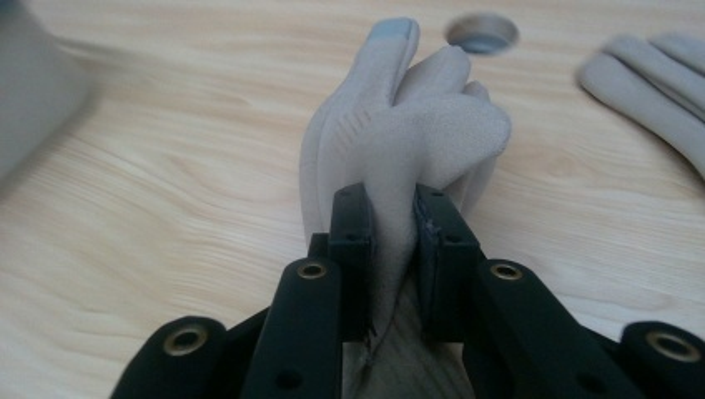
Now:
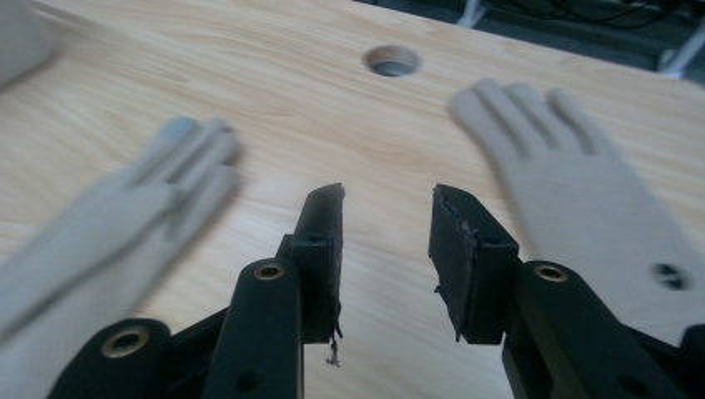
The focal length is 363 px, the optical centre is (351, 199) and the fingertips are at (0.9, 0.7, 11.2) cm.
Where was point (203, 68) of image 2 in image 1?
[260, 83]
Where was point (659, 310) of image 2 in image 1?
out of view
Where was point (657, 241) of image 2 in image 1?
out of view
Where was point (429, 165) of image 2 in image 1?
[581, 165]
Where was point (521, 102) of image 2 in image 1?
[685, 59]
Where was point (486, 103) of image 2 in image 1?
[634, 69]
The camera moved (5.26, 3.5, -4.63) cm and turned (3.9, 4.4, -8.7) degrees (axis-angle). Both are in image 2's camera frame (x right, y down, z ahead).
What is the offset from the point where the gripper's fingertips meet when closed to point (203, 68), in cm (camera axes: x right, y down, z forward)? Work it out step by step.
In image 1: (260, 83)
Lens distortion: small
With the camera's turn undone = (260, 83) rotated by (-3.9, -4.4, 8.7) degrees = (249, 93)
Disparity in x = 249 - 203 = 46 px
Pixels from centre = 249 - 351 = -102 px
Depth = (focal length * move right - pixels from centre * move ahead) / disparity = (363 * 5.26 - (-102) * (-4.63)) / 46 = (1909.38 - 472.26) / 46 = 1437.12 / 46 = 31.2 cm
Right of the camera = (x - centre x) * depth / focal length = (203 - 351) * 31.2 / 363 = -12.7 cm
Down from the camera = (y - centre y) * depth / focal length = (68 - 199) * 31.2 / 363 = -11.3 cm
From the fingertips = (right, down, depth) - fingertips = (-12.7, -11.3, 31.2) - (0.9, 0.7, 11.2) = (-13.6, -12.0, 20.0) cm
Between the fingers? no
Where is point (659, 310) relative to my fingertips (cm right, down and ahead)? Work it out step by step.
In image 1: out of view, so can't triangulate
Depth ≈ 16.9 cm
Right of the camera ≈ 14.5 cm
Down from the camera ≈ 5.2 cm
From the fingertips = (right, down, depth) - fingertips = (14.5, 5.2, 16.9) - (0.9, 0.7, 11.2) = (13.6, 4.5, 5.7) cm
Between the fingers? no
